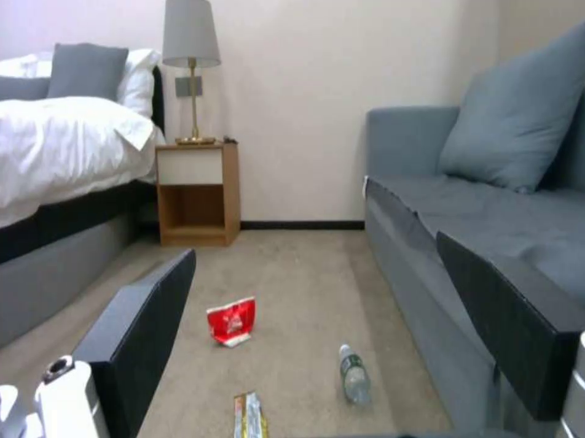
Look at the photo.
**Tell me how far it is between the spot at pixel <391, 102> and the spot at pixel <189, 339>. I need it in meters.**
Around 1.535 m, point to point.

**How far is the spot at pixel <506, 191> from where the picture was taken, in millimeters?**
I'd say 1041 mm.

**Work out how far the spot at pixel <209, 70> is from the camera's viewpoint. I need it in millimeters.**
Somewhere near 1897 mm.

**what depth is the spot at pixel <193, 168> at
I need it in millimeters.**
Roughly 1650 mm from the viewpoint.

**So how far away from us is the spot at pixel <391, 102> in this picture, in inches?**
72.6 in.

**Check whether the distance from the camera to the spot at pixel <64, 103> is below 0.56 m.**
no

